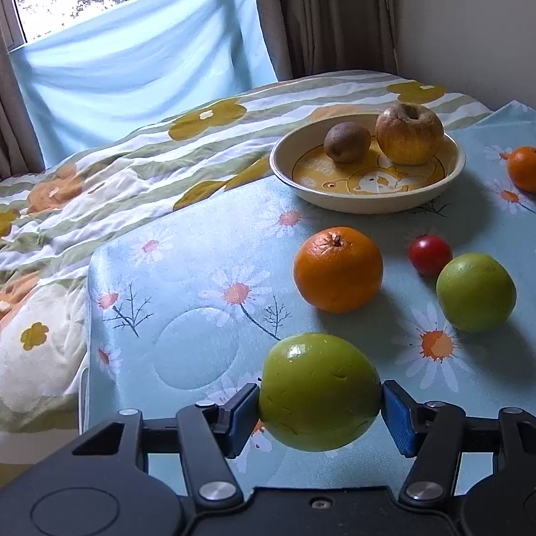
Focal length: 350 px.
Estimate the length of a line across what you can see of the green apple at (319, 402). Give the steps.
True span ≈ 4.8 cm
Edge pixels: (312, 452), (329, 334)
Span in pixels = sqrt((329 - 312)^2 + (452 - 334)^2) = 119 px
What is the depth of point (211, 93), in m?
1.320
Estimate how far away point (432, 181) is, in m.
0.329
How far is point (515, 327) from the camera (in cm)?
22.5
